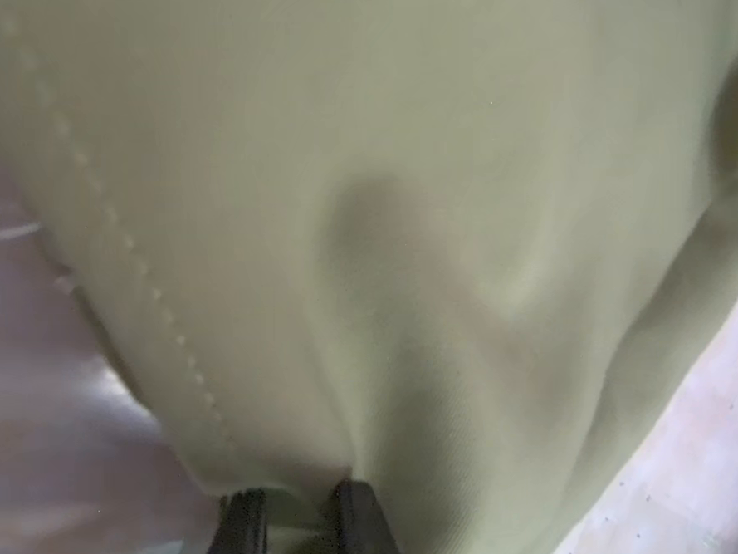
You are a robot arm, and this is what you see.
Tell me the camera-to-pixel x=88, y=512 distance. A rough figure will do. Around 3 in.
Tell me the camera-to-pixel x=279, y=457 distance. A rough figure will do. Around 4 in.
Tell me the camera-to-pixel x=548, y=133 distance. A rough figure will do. Around 4 in.
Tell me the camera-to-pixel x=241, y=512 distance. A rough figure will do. Around 3 in.
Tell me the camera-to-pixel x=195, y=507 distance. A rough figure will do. Around 4 in.
